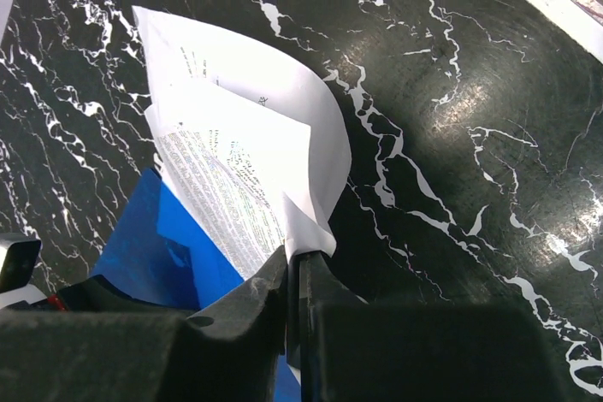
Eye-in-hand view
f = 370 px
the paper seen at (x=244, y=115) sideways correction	2.3 cm to the left.
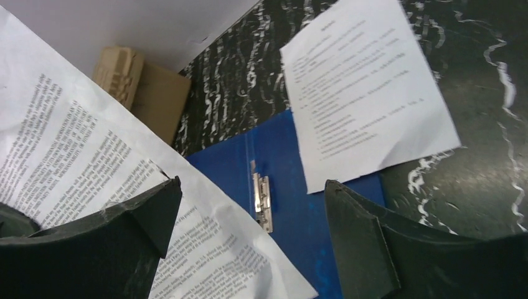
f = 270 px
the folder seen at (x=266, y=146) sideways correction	1.5 cm to the right.
